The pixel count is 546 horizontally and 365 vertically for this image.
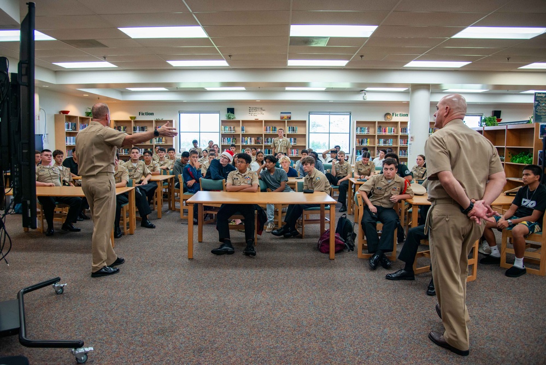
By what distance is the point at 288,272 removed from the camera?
356cm

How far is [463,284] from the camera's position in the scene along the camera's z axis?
2246mm

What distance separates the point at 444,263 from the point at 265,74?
23.6 ft

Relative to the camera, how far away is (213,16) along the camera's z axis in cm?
502

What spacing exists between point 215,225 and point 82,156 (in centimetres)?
273

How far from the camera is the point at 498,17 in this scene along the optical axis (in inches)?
197

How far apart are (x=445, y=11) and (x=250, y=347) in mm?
4800

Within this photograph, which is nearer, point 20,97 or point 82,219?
point 20,97

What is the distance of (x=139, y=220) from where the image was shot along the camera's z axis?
5.94 m

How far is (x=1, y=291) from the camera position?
3021 mm

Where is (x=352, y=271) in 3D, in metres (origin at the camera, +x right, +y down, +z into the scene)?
(0.80, 0.89, 3.60)

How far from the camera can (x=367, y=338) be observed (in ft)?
7.61

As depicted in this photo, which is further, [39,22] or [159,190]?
[159,190]

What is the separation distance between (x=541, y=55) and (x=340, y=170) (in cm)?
433

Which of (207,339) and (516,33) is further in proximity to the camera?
(516,33)

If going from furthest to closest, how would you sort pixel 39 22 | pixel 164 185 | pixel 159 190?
1. pixel 164 185
2. pixel 159 190
3. pixel 39 22

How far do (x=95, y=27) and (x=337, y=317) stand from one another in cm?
542

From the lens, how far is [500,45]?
6180 mm

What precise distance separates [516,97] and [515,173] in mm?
7562

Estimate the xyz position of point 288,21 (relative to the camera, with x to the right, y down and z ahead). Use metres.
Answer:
(0.23, -2.32, 5.17)

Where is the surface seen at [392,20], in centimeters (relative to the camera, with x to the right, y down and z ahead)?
(170, -230, 511)

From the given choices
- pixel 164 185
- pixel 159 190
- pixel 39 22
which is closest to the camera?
pixel 39 22

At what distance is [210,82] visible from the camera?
870 cm
